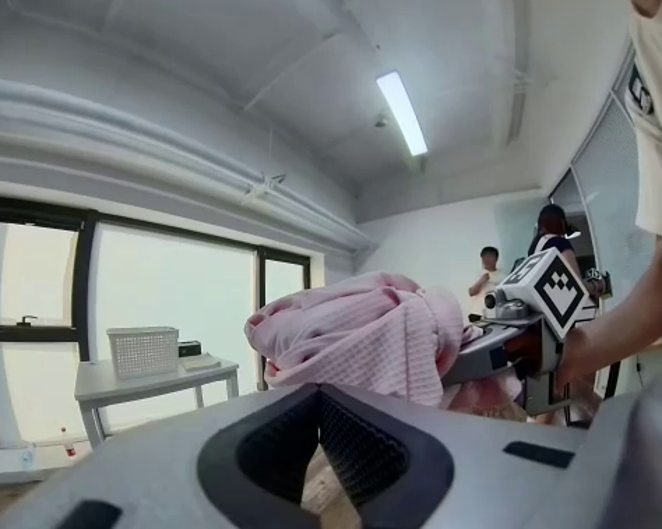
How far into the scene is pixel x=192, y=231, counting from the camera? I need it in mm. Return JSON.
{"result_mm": 1692}
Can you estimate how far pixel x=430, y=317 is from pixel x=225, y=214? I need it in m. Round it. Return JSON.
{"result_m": 1.96}
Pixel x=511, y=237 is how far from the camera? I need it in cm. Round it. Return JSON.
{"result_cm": 250}
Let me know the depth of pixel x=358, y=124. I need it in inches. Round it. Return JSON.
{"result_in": 99}
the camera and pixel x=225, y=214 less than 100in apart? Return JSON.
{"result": true}
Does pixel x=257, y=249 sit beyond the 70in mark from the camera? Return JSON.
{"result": true}
